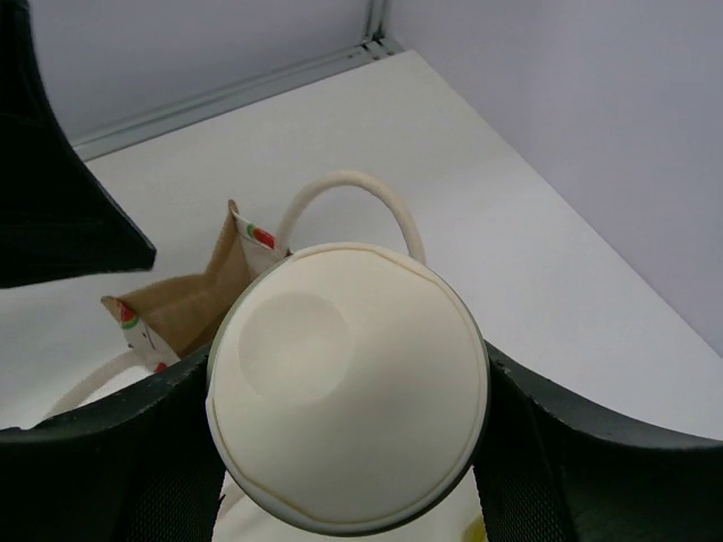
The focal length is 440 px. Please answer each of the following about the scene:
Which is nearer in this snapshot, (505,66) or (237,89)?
(505,66)

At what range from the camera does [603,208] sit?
56.9 centimetres

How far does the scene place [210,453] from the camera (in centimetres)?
10.8

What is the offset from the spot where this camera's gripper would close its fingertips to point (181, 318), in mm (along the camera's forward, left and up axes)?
(221, 148, -17)

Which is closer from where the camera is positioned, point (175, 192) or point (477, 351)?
point (477, 351)

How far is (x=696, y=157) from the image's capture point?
0.452 m

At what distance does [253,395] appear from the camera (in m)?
0.076

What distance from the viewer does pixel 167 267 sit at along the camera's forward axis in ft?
1.609

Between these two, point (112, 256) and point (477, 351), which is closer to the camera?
point (477, 351)

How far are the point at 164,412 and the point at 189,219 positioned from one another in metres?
0.478

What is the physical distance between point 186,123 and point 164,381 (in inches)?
23.12

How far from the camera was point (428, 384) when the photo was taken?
0.256ft

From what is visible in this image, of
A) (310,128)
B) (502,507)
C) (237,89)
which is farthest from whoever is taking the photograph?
(237,89)

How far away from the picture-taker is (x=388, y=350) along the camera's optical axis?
7.8 centimetres

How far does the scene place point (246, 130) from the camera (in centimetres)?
60.0

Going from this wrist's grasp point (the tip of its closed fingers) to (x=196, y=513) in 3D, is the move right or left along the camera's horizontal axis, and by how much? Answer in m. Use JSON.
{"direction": "left", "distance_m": 0.034}

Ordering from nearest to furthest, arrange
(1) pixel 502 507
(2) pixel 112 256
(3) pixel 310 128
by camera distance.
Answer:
(1) pixel 502 507 < (2) pixel 112 256 < (3) pixel 310 128

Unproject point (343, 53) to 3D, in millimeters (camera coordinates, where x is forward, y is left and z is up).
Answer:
(756, 30, 380)

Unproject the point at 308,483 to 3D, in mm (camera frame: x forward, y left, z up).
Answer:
(70, 8, -33)

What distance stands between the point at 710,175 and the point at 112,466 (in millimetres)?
565

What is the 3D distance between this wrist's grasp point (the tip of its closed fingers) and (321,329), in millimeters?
72

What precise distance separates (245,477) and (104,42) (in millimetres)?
653

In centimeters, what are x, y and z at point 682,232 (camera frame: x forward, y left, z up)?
(49.7, -36.6, 4.9)

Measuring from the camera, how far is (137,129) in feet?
1.936

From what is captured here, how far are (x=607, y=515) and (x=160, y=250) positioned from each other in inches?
20.22

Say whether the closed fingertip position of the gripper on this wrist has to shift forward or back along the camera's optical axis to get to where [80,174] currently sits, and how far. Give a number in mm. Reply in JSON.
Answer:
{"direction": "forward", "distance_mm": 27}

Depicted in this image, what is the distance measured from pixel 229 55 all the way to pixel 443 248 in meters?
0.439
